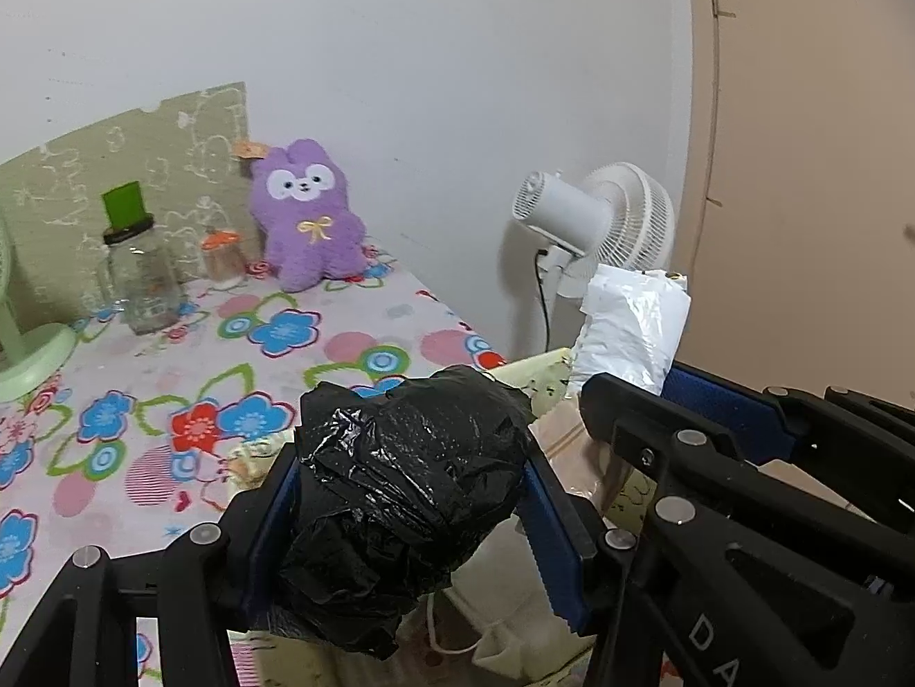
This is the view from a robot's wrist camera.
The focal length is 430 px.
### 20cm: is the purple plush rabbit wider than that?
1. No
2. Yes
1

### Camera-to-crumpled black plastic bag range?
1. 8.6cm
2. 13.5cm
1

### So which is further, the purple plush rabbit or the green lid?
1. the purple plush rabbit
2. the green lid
1

